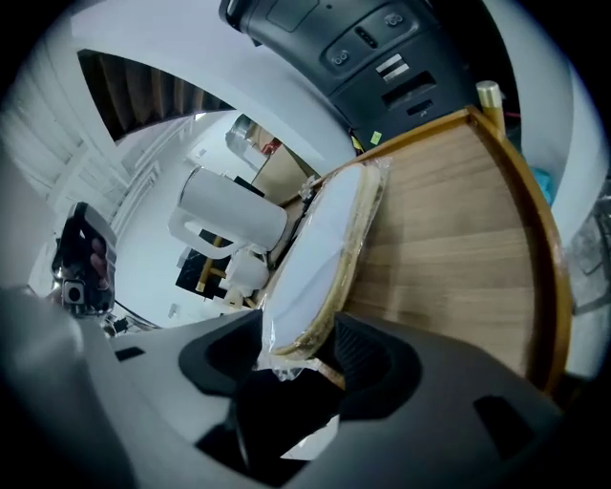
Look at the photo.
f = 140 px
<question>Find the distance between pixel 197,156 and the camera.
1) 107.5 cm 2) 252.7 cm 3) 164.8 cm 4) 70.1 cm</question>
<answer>2)</answer>
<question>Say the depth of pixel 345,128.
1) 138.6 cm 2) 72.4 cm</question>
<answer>2)</answer>
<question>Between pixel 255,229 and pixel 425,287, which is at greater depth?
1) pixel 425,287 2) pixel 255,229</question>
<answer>2)</answer>
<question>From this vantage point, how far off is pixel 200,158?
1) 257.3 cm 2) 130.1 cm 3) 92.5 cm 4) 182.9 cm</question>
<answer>1)</answer>
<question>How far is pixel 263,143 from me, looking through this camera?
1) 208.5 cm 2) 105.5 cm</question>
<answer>2)</answer>
